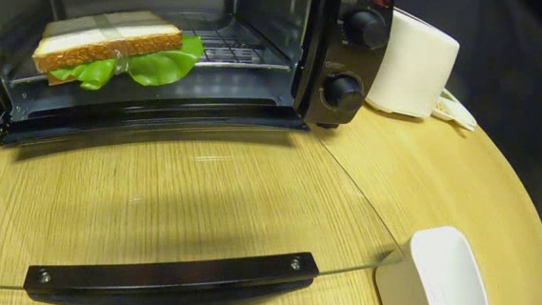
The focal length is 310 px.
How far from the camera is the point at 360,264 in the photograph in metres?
0.211

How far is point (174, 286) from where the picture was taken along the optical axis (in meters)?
0.113

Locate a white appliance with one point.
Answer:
(415, 66)

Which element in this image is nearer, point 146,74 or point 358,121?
point 146,74

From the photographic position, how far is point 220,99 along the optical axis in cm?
26.3

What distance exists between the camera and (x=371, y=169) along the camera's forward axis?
30.1 cm

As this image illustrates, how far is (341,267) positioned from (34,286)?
0.191 metres

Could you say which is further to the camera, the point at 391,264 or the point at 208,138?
the point at 208,138

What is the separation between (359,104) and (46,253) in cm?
29.3

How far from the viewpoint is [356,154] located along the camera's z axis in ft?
1.028

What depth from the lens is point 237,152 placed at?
0.272m

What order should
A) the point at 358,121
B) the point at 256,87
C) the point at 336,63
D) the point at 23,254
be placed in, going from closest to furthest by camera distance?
1. the point at 23,254
2. the point at 336,63
3. the point at 256,87
4. the point at 358,121

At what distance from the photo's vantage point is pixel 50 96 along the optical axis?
222 millimetres

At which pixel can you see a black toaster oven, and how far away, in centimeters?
(355, 47), 24.3 centimeters

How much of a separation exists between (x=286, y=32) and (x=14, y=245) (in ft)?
0.998

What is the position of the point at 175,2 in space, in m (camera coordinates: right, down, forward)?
(-0.101, -0.244, 0.377)

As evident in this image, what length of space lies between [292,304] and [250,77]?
0.224 meters

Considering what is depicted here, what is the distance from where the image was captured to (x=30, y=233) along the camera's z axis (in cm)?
15.6

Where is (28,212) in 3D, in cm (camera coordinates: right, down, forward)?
(-17.1, 4.3, 16.9)
